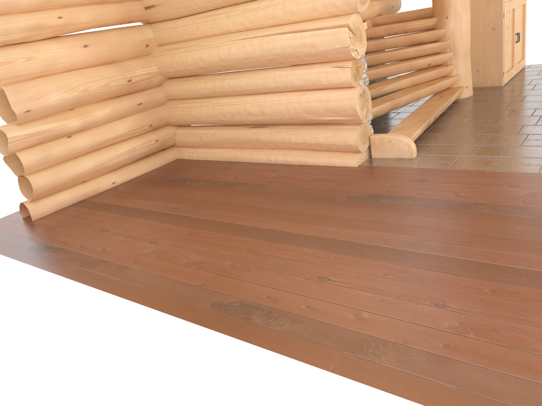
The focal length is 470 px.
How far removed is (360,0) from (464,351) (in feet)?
12.2

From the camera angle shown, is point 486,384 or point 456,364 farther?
point 456,364

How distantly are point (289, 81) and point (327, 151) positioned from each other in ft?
3.11

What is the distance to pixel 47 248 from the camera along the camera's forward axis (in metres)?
4.71

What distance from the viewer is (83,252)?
4.45 meters

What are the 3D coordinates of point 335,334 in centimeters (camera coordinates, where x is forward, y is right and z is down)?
(269, 37, 75)

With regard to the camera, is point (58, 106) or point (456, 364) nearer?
point (456, 364)

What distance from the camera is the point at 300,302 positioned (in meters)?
3.05

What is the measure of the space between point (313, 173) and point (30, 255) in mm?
3097

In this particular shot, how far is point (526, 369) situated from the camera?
222cm

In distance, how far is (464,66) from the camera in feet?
24.7

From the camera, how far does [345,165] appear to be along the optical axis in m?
5.45

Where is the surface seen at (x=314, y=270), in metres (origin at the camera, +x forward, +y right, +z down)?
(3.39, 0.32, 0.49)

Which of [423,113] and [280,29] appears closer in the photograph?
[280,29]

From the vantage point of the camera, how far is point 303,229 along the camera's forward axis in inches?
161

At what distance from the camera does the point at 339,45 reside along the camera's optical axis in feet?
16.1

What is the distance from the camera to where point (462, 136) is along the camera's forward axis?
18.8 ft

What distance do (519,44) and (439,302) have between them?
790 centimetres

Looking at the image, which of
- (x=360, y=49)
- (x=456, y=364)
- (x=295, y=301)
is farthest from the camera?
(x=360, y=49)

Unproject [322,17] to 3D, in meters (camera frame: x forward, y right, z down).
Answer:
(5.12, 0.56, -2.02)

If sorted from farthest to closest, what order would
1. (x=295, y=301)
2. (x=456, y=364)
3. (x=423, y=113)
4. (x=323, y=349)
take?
(x=423, y=113), (x=295, y=301), (x=323, y=349), (x=456, y=364)

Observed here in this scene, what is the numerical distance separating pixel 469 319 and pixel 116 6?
19.0ft

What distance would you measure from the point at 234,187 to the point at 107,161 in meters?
1.97
